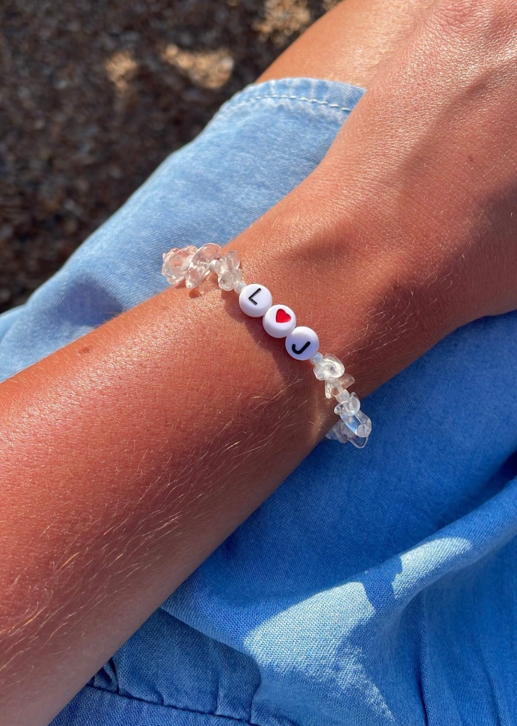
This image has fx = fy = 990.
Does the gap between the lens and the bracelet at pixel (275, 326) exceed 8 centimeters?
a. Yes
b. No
a
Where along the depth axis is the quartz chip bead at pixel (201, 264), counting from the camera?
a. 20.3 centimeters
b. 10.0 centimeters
a
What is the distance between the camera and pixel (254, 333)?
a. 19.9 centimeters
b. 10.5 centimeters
a
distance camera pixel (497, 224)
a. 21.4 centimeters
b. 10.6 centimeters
a
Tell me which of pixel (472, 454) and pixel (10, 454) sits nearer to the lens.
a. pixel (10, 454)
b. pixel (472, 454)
a
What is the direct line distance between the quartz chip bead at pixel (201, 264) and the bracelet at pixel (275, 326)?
2.1 centimeters
